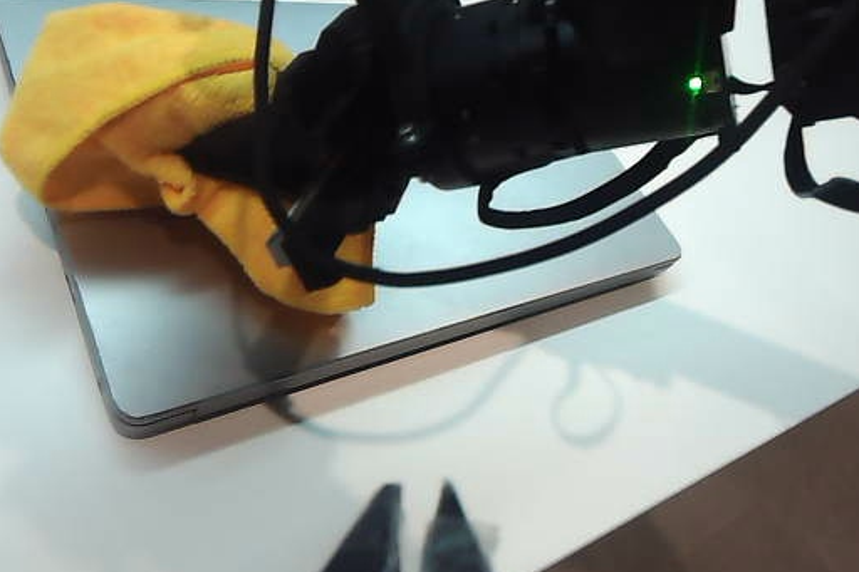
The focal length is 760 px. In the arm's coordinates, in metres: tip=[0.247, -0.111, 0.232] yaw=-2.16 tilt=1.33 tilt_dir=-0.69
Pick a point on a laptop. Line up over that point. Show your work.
Laptop: at (190, 346)
Going straight down, the gripper lands: below the image
Offset right in the image: about -0.043 m
Offset up in the image: about 0.134 m
Image right, in the arm's axes = (cos(yaw), sin(yaw)) = (cos(-2.16), sin(-2.16)) = (-0.556, -0.831)
Image up, in the arm's axes = (-sin(yaw), cos(yaw)) = (0.831, -0.556)
Move = offset right * image right + offset up * image up = -0.043 * (-0.556, -0.831) + 0.134 * (0.831, -0.556) = (0.135, -0.039) m
Goal = tip + move = (0.247, -0.111) + (0.135, -0.039) = (0.382, -0.150) m
Length of the move = sqrt(0.135^2 + (-0.039)^2) = 0.141 m
Lined up before the move (within 0.02 m)? 0.141 >= 0.02, so no
